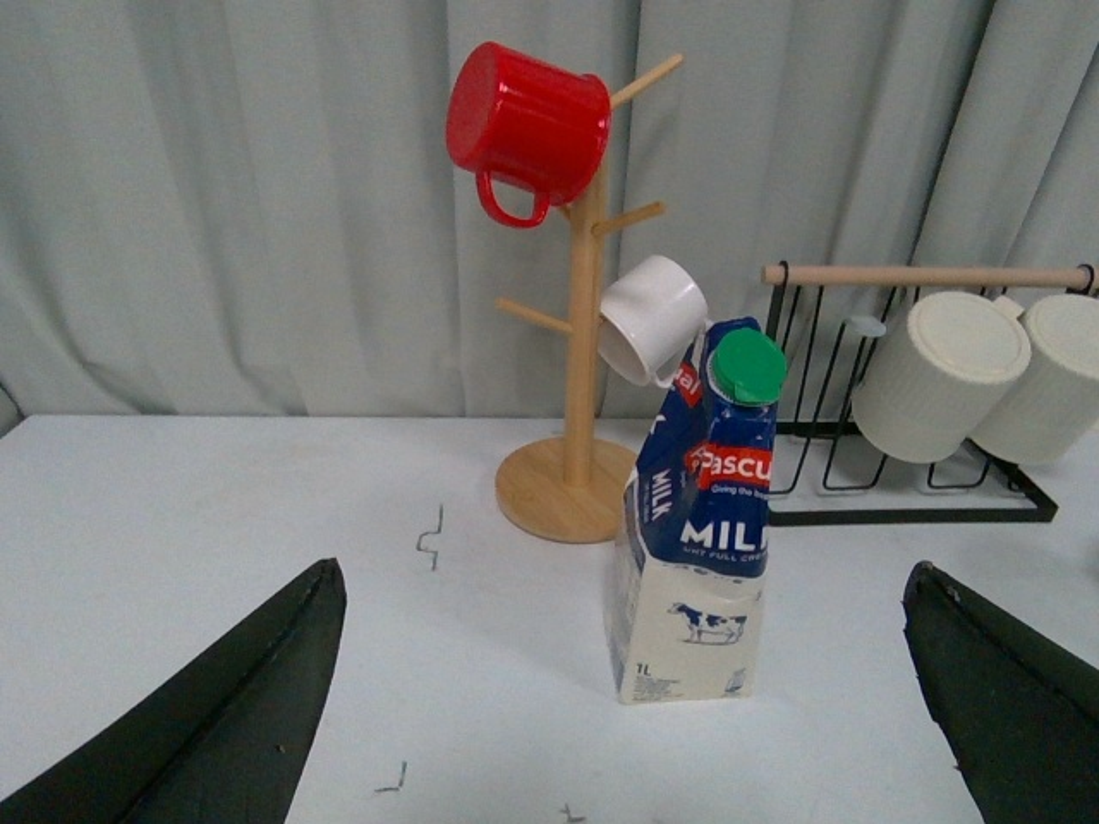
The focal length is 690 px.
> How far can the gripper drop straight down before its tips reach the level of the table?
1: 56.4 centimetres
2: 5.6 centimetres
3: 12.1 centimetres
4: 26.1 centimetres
4
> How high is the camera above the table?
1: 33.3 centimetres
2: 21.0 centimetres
1
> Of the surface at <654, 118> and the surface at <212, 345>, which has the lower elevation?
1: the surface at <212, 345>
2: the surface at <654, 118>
1
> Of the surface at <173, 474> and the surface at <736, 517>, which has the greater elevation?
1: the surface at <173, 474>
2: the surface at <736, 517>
2
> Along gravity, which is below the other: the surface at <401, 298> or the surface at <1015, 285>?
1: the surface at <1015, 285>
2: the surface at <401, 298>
2
